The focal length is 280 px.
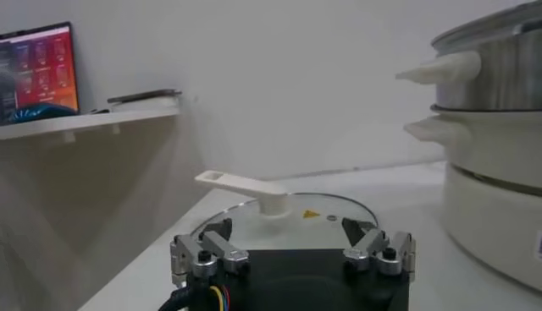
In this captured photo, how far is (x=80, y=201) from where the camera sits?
0.779 meters

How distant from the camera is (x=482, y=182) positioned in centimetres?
24.8

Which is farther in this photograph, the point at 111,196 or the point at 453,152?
the point at 111,196

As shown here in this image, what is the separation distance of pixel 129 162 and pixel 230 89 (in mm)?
336

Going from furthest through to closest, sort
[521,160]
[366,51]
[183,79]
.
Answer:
[183,79] > [366,51] > [521,160]

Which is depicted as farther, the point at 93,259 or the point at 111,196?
the point at 93,259

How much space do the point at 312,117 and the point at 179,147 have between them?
34.2 centimetres

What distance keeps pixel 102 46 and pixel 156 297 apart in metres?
0.648

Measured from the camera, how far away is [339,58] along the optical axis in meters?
0.619

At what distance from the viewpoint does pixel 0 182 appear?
31.49 inches

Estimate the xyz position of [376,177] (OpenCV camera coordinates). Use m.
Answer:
(0.224, 0.036, 0.593)

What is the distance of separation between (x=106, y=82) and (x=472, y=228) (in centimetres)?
79.8

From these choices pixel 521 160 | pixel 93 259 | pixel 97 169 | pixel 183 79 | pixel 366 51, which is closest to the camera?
pixel 521 160

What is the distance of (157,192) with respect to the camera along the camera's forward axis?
74.6cm

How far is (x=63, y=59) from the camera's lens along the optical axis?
2.280 ft

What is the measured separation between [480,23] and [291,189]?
17.32 inches

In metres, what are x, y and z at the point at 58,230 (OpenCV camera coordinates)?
(-0.620, 0.205, 0.808)

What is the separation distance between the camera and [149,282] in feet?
1.114

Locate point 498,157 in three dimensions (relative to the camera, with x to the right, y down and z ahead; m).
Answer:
(0.183, -0.002, 0.222)

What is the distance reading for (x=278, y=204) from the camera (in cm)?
40.5

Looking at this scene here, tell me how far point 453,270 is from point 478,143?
0.129 metres

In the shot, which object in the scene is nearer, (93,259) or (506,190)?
(506,190)

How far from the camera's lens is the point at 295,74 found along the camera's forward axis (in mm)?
639
